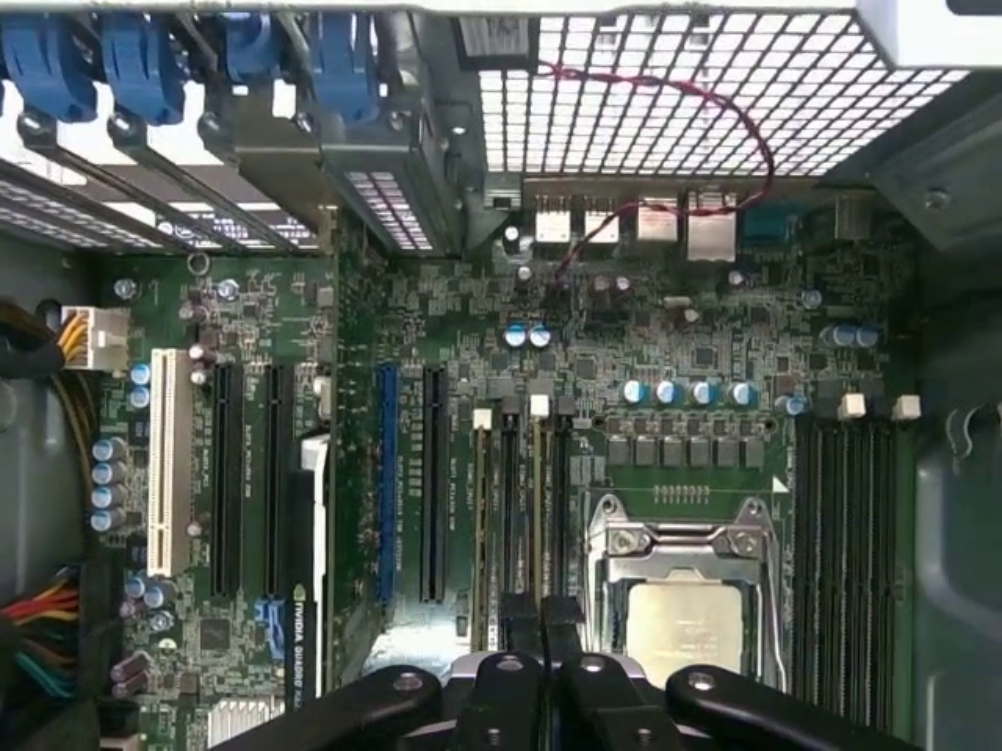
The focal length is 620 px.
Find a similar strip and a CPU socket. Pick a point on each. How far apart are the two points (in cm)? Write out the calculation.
Similar strip: pixel (481, 501), depth ≈ 23.5 cm
CPU socket: pixel (684, 601), depth ≈ 23.3 cm
Offset across the image ≈ 8.6 cm
Depth offset = 23.5 - 23.3 = 0.2 cm
Total distance = sqrt(offset across the image^2 + depth offset^2) = sqrt(8.6^2 + 0.2^2) = 8.6 cm
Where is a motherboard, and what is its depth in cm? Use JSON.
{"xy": [658, 335], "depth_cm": 24.2}
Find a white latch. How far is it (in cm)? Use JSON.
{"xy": [540, 407], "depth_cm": 22.3}
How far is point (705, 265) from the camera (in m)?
0.221
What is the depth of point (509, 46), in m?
0.108
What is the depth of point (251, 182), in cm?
15.2
